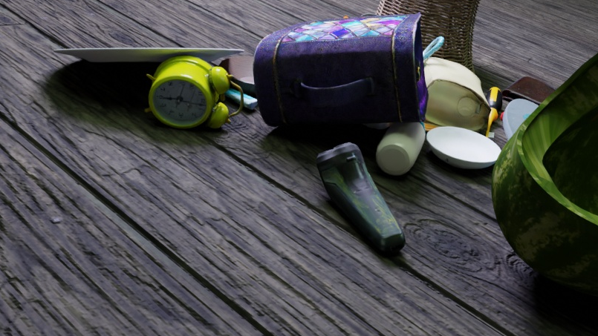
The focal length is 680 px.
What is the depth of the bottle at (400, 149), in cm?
89.4
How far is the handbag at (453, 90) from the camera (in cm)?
105.1
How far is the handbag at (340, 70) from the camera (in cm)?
89.3
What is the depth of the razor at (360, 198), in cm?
72.5
